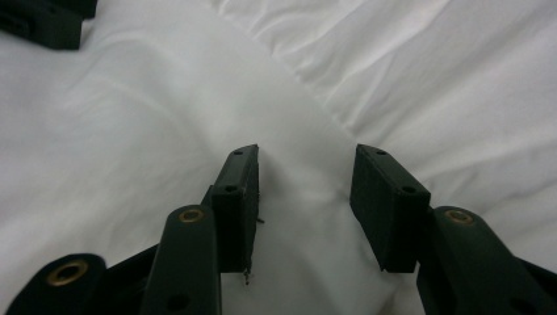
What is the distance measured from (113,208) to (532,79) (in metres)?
0.21

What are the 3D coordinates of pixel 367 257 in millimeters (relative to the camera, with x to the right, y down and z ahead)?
(33, 37, 105)

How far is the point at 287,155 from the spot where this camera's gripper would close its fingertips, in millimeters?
12

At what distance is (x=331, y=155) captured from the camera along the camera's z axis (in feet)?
0.39

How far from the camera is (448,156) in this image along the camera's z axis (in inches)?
5.15

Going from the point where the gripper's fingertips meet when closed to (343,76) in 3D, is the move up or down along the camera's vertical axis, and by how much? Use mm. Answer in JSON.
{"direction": "up", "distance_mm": 49}

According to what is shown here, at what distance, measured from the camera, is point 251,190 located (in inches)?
3.40

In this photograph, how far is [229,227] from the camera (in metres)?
0.07

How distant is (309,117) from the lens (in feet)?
0.43

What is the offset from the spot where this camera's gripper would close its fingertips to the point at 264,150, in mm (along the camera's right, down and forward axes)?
(-15, -10, 12)

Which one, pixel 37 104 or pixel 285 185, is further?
pixel 37 104

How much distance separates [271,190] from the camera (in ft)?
0.38

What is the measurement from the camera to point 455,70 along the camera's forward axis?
0.15 meters

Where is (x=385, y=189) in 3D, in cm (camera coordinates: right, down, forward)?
(2.9, 0.9, 7.6)

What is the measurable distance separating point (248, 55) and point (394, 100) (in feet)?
0.28

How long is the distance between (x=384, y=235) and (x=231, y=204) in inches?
1.63

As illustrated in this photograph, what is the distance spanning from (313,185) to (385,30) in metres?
0.11

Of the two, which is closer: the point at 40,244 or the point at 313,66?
the point at 40,244

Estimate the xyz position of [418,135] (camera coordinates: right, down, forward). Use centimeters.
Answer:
(6.5, -1.0, 13.2)

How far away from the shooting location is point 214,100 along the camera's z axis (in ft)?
0.50

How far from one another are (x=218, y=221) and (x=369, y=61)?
12.6 centimetres

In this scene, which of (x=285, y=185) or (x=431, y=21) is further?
(x=431, y=21)

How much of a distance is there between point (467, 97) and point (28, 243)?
0.20 m

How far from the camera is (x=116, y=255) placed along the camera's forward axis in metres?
0.10

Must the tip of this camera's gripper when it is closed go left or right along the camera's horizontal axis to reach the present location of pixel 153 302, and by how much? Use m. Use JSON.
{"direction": "left", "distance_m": 0.030}
